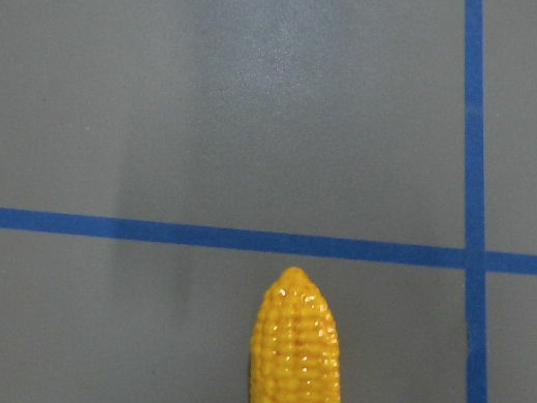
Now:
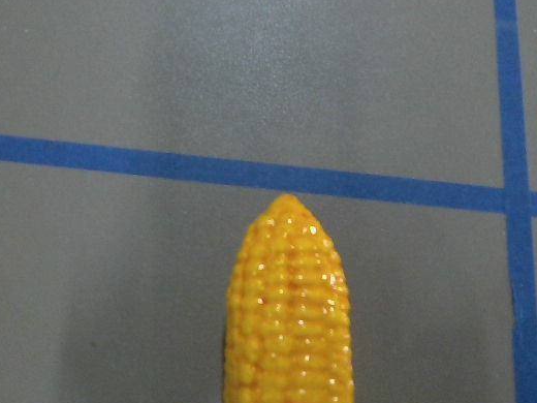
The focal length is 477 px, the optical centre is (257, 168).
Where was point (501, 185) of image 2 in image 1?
[462, 246]
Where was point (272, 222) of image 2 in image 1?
[283, 292]
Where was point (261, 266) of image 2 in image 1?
[275, 327]
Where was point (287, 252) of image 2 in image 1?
[294, 317]
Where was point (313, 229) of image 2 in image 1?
[312, 298]
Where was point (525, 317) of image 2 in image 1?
[475, 350]
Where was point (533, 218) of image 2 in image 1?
[487, 272]
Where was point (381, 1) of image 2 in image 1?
[371, 92]
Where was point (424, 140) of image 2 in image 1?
[403, 210]
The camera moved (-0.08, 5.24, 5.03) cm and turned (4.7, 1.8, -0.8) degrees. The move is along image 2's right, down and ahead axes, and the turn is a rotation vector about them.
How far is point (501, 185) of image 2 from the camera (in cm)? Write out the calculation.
In image 1: (462, 246)
Lens distortion: small
Without the rotation = (462, 246) rotated by (-4.7, -1.8, 0.8) degrees = (446, 288)
Disparity in y = 288 - 185 = 103 px
Pixels from centre = 288 - 168 = 120 px
Depth = (focal length * move down - pixels from centre * move ahead) / disparity = (477 * 5.24 - 120 * 5.03) / 103 = (2499.48 - 603.6) / 103 = 1895.88 / 103 = 18.4 cm
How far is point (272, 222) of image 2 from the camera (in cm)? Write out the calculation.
In image 1: (283, 292)
Lens distortion: small
Without the rotation = (283, 292) rotated by (-4.7, -1.8, 0.8) degrees = (266, 335)
Disparity in y = 335 - 222 = 113 px
Pixels from centre = 335 - 168 = 167 px
Depth = (focal length * move down - pixels from centre * move ahead) / disparity = (477 * 5.24 - 167 * 5.03) / 113 = (2499.48 - 840.01) / 113 = 1659.47 / 113 = 14.7 cm
